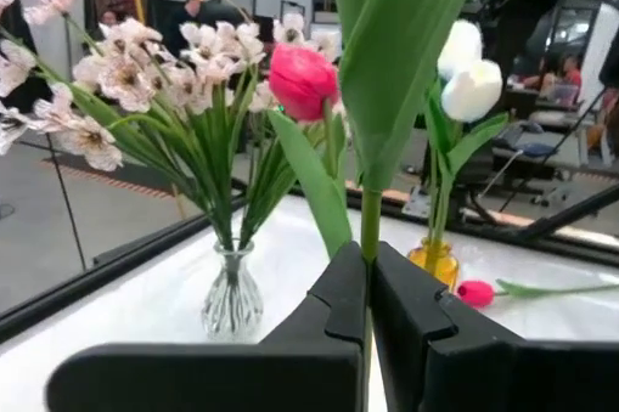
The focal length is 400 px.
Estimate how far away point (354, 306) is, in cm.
6.9
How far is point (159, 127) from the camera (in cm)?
25.9
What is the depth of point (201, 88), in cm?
29.1
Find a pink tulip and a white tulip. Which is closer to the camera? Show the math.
Pink tulip: at (302, 77), depth ≈ 20.3 cm
White tulip: at (472, 90), depth ≈ 27.1 cm
Depths: 20.3 < 27.1
Closer: pink tulip
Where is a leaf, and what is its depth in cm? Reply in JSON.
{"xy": [320, 188], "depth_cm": 20.3}
